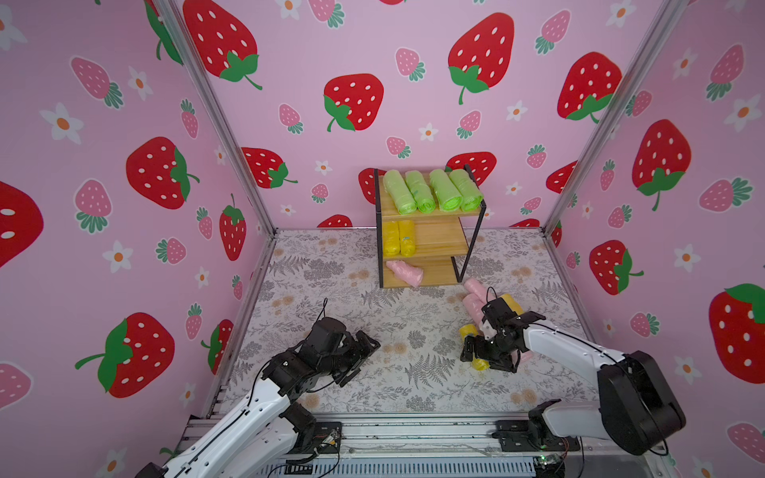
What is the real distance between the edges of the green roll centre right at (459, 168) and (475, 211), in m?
0.150
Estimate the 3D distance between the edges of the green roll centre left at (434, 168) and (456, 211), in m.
0.154
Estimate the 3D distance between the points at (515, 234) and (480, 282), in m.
0.311
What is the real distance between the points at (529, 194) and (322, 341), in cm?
96.8
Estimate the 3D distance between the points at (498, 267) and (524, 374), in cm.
39.5
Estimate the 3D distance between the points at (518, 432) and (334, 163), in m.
0.999
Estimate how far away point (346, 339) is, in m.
0.698
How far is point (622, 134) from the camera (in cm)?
88.7
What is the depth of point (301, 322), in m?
0.966
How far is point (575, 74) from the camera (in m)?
0.824
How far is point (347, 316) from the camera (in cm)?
97.8
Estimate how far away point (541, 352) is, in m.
0.595
